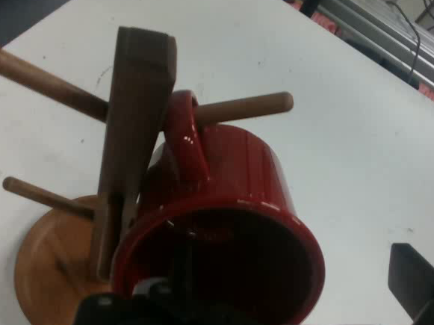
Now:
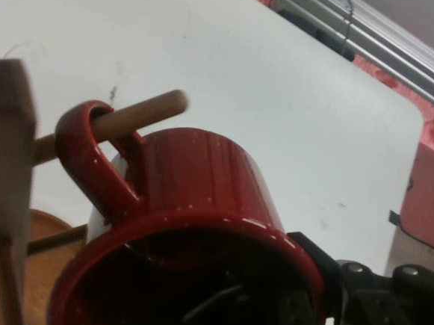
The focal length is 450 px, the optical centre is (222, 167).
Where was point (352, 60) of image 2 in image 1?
[417, 88]
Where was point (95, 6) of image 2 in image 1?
[181, 33]
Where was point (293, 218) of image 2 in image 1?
[359, 238]
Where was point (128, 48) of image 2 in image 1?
[209, 72]
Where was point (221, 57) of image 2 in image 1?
[293, 82]
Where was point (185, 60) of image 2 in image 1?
[259, 83]
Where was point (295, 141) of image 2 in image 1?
[362, 164]
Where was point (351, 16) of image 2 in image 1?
[418, 47]
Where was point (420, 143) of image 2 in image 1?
out of view
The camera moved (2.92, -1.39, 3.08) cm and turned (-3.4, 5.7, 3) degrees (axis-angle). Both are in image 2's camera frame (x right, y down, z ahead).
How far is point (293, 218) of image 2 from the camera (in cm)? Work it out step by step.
Match in image 1: (359, 238)
Lens distortion: small
With the camera's turn undone = (359, 238) rotated by (3.4, -5.7, -3) degrees = (313, 204)
Disparity in x = 313 − 293 = 20 px
Pixels from centre = 313 − 222 = 91 px
Depth = (focal length × move right − pixels from centre × move ahead) ÷ disparity = (450 × 2.92 − 91 × 3.08) ÷ 20 = (1314 − 280.28) ÷ 20 = 1033.72 ÷ 20 = 51.7 cm
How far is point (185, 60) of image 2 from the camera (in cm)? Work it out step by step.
Match in image 1: (259, 83)
Lens distortion: small
With the camera's turn undone = (259, 83) rotated by (3.4, -5.7, -3) degrees = (209, 55)
Disparity in x = 209 − 185 = 24 px
Pixels from centre = 209 − 222 = -13 px
Depth = (focal length × move right − pixels from centre × move ahead) ÷ disparity = (450 × 2.92 − (-13) × 3.08) ÷ 24 = (1314 − (-40.04)) ÷ 24 = 1354.04 ÷ 24 = 56.4 cm
